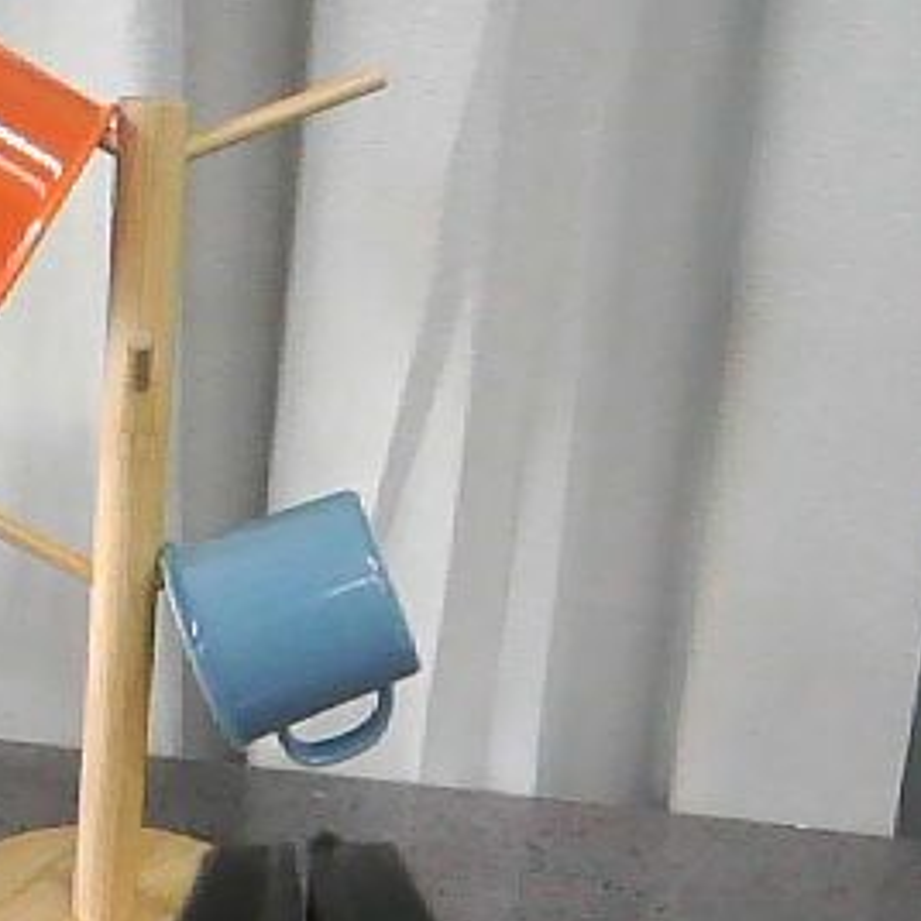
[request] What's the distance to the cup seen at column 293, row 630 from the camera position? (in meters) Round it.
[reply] The cup seen at column 293, row 630 lies at roughly 0.53 m from the camera.
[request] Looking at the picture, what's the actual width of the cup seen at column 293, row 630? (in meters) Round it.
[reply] From the image, the width of the cup seen at column 293, row 630 is estimated at 0.07 m.
